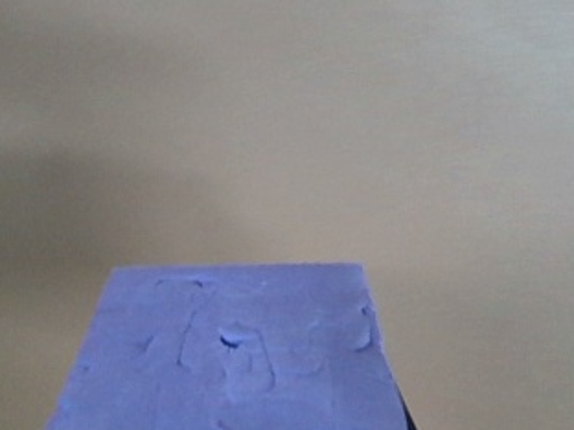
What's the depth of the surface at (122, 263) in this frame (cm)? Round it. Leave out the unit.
32
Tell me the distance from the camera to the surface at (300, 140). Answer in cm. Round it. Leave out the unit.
31
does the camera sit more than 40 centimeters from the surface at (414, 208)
no
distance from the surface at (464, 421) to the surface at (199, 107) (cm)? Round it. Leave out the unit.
20
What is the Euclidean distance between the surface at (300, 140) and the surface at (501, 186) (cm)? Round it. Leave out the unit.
9
